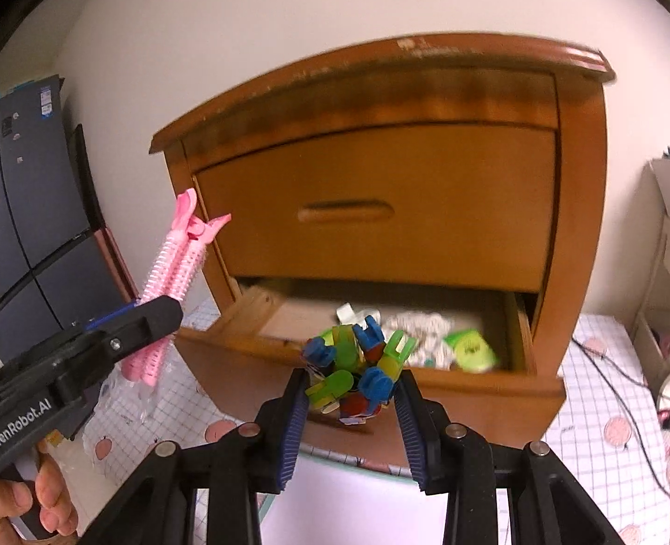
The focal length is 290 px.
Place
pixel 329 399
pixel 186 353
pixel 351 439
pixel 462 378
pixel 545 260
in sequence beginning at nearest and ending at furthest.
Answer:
pixel 329 399 < pixel 462 378 < pixel 545 260 < pixel 351 439 < pixel 186 353

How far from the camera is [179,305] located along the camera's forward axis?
12.6cm

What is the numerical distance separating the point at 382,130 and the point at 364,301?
272 millimetres

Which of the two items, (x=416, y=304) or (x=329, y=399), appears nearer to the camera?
(x=329, y=399)

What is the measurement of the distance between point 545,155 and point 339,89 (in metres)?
0.173

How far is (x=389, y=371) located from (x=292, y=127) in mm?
229

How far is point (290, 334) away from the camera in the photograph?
0.400 meters

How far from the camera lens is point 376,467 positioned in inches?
13.98

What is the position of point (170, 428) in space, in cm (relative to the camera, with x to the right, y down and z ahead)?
(-36.1, 32.0, 47.2)

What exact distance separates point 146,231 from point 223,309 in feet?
3.405

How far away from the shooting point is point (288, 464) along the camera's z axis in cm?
7.1

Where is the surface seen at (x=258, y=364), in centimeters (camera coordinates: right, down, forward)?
(-6.7, 7.9, 23.3)

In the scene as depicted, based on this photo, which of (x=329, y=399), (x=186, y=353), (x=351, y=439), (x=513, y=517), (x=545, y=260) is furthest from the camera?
(x=186, y=353)

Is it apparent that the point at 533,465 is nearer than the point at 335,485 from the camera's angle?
Yes

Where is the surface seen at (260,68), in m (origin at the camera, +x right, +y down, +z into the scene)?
(-0.187, -0.508, 0.559)

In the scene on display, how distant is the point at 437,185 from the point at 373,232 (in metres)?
0.076

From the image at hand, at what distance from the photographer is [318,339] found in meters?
0.111

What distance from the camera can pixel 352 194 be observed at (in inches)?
10.05

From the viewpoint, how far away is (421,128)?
0.200m

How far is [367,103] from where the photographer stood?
20.4cm

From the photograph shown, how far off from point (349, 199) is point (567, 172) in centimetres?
19.4

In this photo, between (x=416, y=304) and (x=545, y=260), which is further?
(x=416, y=304)

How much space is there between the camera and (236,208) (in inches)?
12.47
